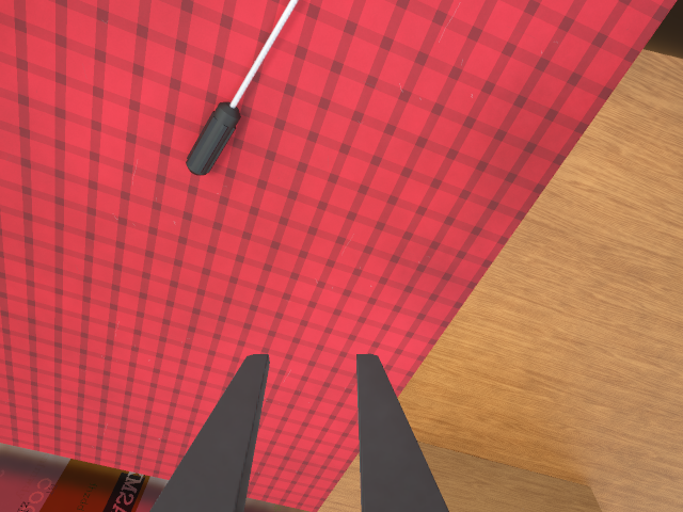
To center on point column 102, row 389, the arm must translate left.
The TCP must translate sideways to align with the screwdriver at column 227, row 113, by 6 cm left.
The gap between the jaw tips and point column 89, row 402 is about 41 cm.
